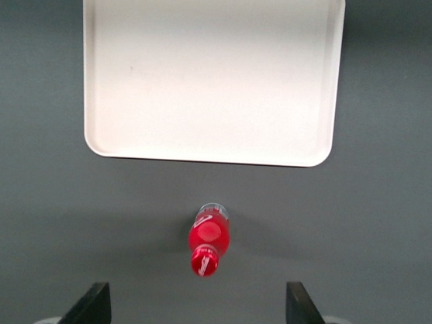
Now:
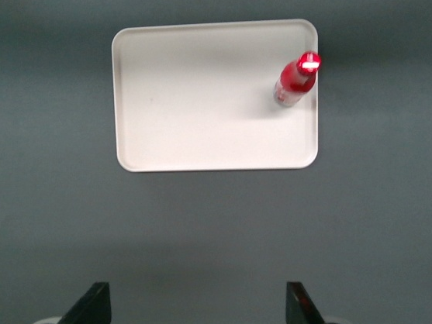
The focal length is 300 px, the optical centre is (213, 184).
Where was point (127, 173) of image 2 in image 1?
[96, 156]
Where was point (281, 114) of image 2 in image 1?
[290, 100]
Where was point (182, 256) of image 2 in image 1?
[158, 262]
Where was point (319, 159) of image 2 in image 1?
[332, 157]
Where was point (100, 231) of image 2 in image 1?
[59, 226]
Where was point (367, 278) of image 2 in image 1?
[372, 301]
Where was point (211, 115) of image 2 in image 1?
[204, 93]
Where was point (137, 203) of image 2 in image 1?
[107, 195]
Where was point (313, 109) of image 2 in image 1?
[330, 98]
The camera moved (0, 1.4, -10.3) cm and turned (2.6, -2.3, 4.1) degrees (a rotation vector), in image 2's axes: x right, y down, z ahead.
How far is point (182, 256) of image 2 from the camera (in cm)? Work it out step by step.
In image 1: (158, 262)
Lens distortion: small
Without the rotation = (158, 262) rotated by (-2.6, 2.3, -4.1) degrees = (176, 280)
Shift in y = 280 - 256 = 24 px
Pixels from centre = 280 - 184 = 96 px
Depth = (focal length * move down - pixels from centre * move ahead) / shift = (300 * 1.4 - 96 * (-10.3)) / 24 = (420 - (-988.8)) / 24 = 1408.8 / 24 = 58.7 cm
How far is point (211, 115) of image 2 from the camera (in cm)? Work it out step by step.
In image 1: (204, 93)
Lens distortion: small
Without the rotation = (204, 93) rotated by (-2.6, 2.3, -4.1) degrees = (210, 108)
Shift in y = 108 - 115 = -7 px, too small to triangulate
Depth ~ 55.7 cm
